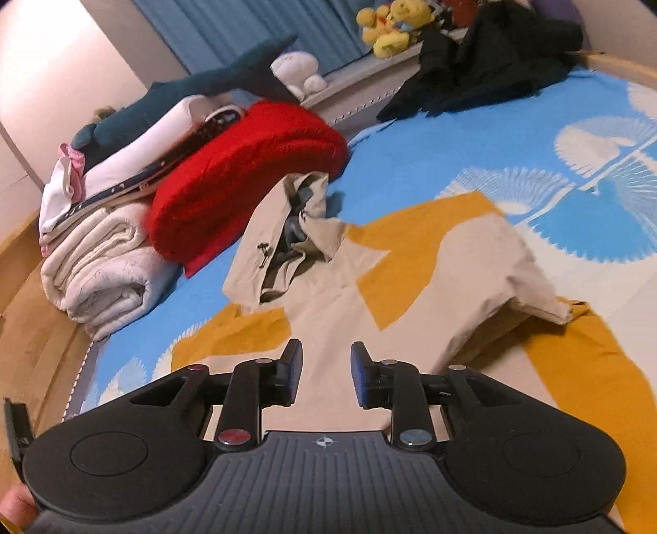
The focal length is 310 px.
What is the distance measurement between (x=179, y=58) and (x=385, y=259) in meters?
1.887

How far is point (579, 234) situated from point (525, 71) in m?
0.551

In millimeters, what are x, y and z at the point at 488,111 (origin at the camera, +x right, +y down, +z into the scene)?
(392, -402, 595)

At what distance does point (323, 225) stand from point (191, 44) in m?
1.773

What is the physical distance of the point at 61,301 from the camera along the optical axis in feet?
3.007

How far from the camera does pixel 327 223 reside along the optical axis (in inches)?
19.00

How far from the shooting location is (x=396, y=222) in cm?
48.3

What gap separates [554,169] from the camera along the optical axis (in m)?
0.367

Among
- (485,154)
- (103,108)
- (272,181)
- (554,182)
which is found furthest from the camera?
(103,108)

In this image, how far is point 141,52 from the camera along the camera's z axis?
99.6cm

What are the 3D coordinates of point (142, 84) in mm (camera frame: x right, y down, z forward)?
(-768, -807, 929)

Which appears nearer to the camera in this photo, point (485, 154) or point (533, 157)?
point (533, 157)

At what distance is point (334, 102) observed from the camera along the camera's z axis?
43.54 inches

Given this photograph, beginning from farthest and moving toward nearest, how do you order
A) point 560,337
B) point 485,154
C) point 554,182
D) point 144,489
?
point 485,154
point 554,182
point 560,337
point 144,489

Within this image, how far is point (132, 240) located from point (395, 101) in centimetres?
92.4

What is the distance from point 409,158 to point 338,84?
69.0 cm

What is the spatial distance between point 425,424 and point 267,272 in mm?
504

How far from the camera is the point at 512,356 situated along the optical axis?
254 mm

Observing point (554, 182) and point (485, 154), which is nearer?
point (554, 182)

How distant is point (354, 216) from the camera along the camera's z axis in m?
0.578

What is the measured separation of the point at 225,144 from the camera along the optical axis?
687 millimetres

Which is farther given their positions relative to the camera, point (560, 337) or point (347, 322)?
point (347, 322)

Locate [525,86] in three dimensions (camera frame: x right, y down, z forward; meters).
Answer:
(0.495, -0.476, 0.538)
